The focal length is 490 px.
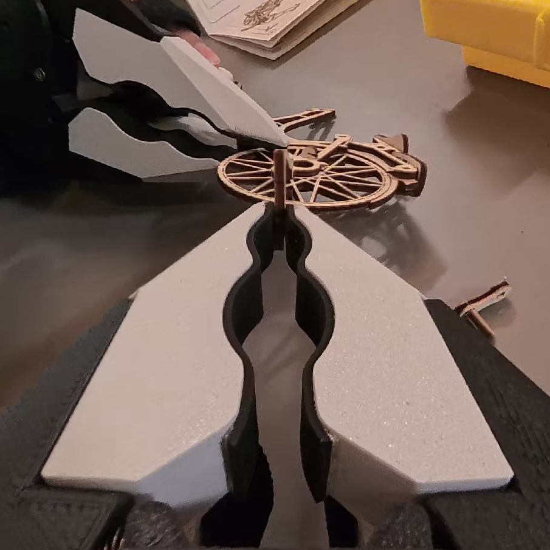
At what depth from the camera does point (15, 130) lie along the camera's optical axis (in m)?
0.235

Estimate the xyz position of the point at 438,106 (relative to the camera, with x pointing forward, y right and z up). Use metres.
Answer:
(0.246, 0.084, 0.088)

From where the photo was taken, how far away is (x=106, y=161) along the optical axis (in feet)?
0.742

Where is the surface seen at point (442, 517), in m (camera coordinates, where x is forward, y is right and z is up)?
(0.062, 0.021, -0.030)

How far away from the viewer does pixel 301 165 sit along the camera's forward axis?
191 millimetres

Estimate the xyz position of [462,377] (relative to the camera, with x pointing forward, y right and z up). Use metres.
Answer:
(0.080, 0.030, -0.016)

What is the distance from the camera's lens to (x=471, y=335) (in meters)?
0.088

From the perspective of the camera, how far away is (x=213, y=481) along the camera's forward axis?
0.238 ft

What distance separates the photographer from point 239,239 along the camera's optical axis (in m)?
0.115

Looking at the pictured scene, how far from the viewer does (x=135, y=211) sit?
0.902ft

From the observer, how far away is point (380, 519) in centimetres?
7.2

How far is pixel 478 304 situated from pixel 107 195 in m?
0.219

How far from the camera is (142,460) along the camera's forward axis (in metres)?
0.069
